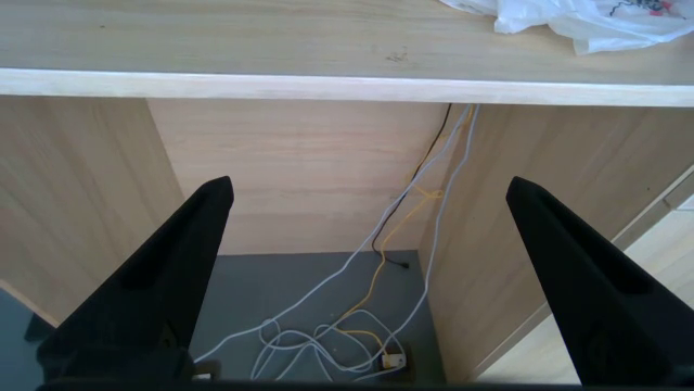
Operator: Work out how far the spot at (230,342) is from the camera's viewpoint. (Unit: centimetres) No need to be exact.
Robot: Approx. 104 cm
Operator: From the camera, how far is the spot at (343,303)? (Unit: centimetres) No need to be exact.
Robot: Approx. 112 cm
Operator: The spot at (151,177) or the spot at (63,360): which one is nearer the camera?
Robot: The spot at (63,360)
Operator: Guess how far the spot at (365,142) is from the lens. (Unit: centimetres) No need to be exact.
Robot: Approx. 89 cm
Operator: Is the spot at (248,253) nearer to the camera than the spot at (502,269), or the other way round?
Robot: The spot at (502,269)
Operator: Length of the straight line joining the spot at (502,269) and the spot at (365,142)? (Unit: centimetres) No need to be exact.
Robot: Approx. 43 cm
